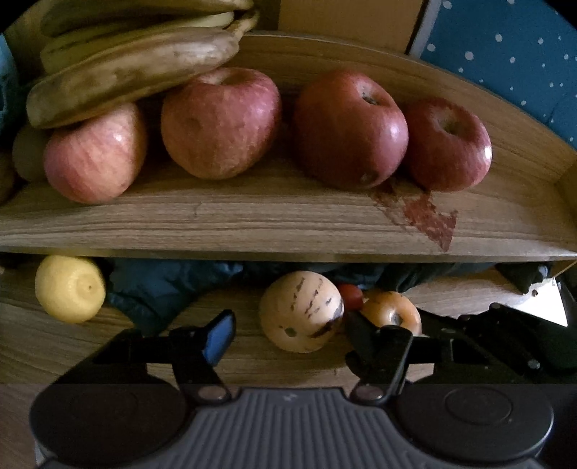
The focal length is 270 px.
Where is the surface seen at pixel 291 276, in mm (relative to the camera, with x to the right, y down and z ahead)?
(-1, 16, 153)

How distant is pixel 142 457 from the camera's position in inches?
1.35

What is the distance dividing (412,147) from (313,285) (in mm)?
103

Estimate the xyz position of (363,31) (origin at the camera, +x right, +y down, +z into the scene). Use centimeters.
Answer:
(4.7, -14.4, 12.9)

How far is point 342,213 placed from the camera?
15.1 cm

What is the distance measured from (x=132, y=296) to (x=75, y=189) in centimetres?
8.7

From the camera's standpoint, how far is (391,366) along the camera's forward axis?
72 mm

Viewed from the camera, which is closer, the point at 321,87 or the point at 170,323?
the point at 321,87

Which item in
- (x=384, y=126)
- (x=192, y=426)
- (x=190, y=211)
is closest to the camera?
(x=192, y=426)

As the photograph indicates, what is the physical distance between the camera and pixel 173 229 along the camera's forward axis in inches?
5.29

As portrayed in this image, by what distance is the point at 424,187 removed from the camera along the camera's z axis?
0.561ft

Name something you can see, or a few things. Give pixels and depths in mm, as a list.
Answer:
- small red fruit [351, 294]: 180 mm
- orange persimmon [391, 312]: 158 mm
- cream striped melon [301, 312]: 143 mm
- wooden shelf [252, 220]: 142 mm
- yellow lemon [70, 288]: 128 mm

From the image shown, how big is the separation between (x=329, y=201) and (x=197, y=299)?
115 mm

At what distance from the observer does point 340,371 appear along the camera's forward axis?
0.173 meters

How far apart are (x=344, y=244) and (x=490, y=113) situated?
0.182 metres

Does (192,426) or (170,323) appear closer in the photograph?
(192,426)

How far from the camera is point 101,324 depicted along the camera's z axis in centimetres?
16.2

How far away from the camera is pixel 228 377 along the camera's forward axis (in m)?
0.163
